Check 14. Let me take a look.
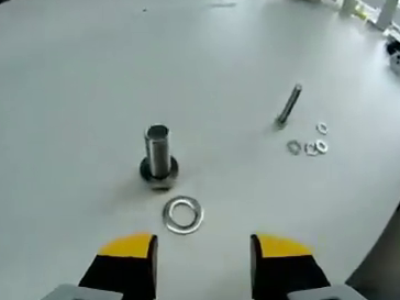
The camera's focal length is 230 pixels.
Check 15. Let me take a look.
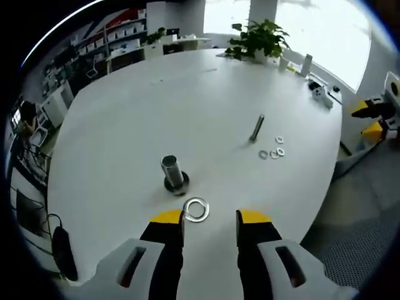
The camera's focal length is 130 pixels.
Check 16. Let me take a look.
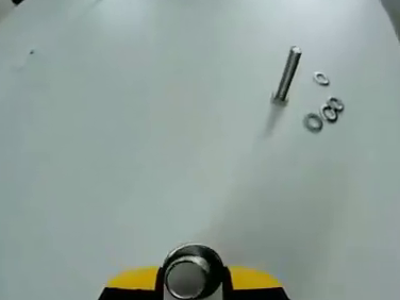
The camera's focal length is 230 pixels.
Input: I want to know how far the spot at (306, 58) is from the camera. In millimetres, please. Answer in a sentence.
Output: Relative to the camera, the spot at (306, 58) sits at a depth of 227mm.
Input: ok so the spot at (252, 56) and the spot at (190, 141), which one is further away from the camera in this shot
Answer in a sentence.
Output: Seen from the camera, of the spot at (252, 56) and the spot at (190, 141) the further one is the spot at (252, 56).
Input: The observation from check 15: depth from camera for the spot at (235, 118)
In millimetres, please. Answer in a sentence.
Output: Along the camera's viewing axis, the spot at (235, 118) is 287mm out.
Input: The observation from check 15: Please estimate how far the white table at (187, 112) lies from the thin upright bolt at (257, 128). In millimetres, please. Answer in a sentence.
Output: A string stretched from the white table at (187, 112) to the thin upright bolt at (257, 128) would measure 161mm.
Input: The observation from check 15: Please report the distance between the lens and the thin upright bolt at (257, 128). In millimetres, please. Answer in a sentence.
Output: From where the picture was taken, the thin upright bolt at (257, 128) is about 217mm away.
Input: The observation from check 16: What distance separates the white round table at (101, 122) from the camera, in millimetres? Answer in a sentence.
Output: The estimated depth of the white round table at (101, 122) from the camera is 199mm.
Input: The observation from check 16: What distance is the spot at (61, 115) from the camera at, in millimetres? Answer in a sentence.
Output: Seen from the camera, the spot at (61, 115) lies at a depth of 208mm.
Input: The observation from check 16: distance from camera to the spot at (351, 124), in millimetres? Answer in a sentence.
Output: Looking through the camera, the spot at (351, 124) is about 185mm away.
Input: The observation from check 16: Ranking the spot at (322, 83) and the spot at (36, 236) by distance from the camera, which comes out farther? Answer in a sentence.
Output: Seen from the camera, of the spot at (322, 83) and the spot at (36, 236) the further one is the spot at (322, 83).
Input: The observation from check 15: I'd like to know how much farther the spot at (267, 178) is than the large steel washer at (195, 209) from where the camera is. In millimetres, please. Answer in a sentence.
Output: The range offset of the spot at (267, 178) beyond the large steel washer at (195, 209) is 32mm.
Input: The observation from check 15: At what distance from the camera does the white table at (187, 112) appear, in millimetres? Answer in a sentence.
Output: The estimated depth of the white table at (187, 112) from the camera is 293mm.
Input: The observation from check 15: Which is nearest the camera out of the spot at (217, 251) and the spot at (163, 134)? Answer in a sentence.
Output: Between the spot at (217, 251) and the spot at (163, 134), the one closer to the camera is the spot at (217, 251).
